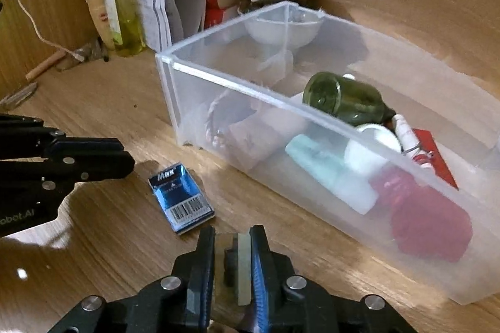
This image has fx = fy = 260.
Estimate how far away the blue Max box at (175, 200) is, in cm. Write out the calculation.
Real span: about 2.8 cm
Opposite edges: (161, 208), (199, 187)
Span in pixels = sqrt((199 - 161)^2 + (208 - 187)^2) = 43 px
Distance from the camera = focal length * real span / span in pixels = 260 * 2.8 / 43 = 16.9 cm
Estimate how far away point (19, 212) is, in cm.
8.1
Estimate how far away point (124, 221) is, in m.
0.157
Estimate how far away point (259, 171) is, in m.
0.163
